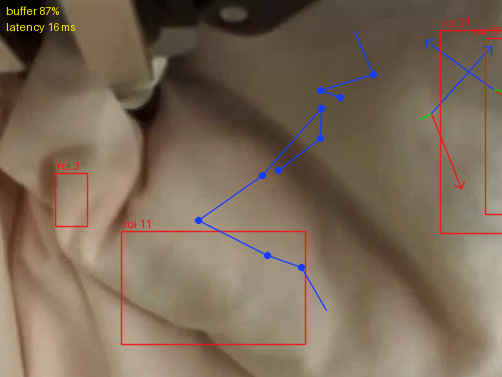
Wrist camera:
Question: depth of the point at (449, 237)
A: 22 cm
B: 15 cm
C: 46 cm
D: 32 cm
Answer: B: 15 cm

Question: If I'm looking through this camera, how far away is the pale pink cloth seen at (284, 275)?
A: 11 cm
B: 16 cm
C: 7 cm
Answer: B: 16 cm

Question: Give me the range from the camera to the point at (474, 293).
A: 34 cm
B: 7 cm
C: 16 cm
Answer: C: 16 cm

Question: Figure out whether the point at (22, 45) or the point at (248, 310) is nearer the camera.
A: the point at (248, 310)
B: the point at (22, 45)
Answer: B: the point at (22, 45)

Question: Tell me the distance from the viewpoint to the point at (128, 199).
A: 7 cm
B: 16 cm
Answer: B: 16 cm

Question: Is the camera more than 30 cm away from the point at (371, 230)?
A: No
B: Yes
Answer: A: No

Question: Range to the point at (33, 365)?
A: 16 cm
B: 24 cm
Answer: A: 16 cm

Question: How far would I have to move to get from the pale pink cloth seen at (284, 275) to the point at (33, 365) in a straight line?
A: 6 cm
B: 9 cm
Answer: A: 6 cm

